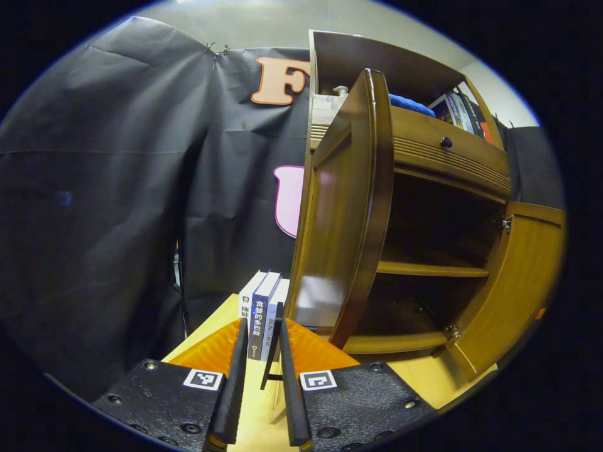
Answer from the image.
the camera and the counter at (217,323) less than 1000 millimeters apart? True or false?
True.
So how far away from us is point (201,166) in this picture? Answer in millimetres. No need to be exact.
576 millimeters.
Please compute the straight-line distance between point (112,168) and the counter at (217,323). Answer in millimetres. No need to be exact.
638 millimeters.
Looking at this photo, what's the depth of point (302,232)? Answer in millimetres. No need to be exact.
379 millimeters.
Which is nearer in depth, point (380,336) or point (137,152)?
Point (137,152).
Estimate depth: point (285,258). Answer in millimetres. No need to be exact.
773 millimeters.
